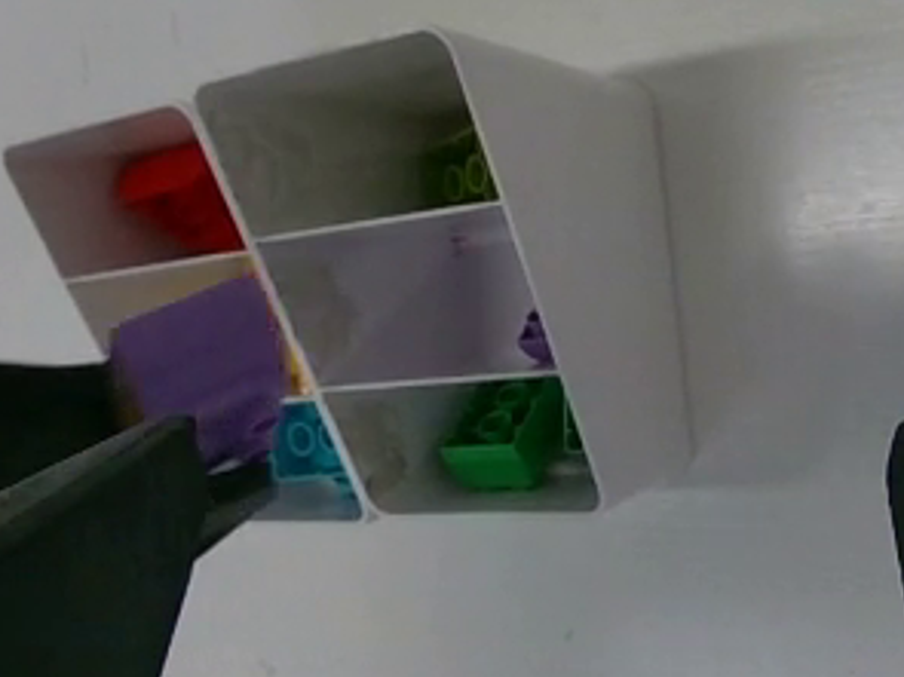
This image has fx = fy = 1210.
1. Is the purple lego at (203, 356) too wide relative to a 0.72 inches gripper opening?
Yes.
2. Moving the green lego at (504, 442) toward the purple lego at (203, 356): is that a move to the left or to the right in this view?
Left.
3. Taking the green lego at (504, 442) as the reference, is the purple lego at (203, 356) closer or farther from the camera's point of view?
Closer.
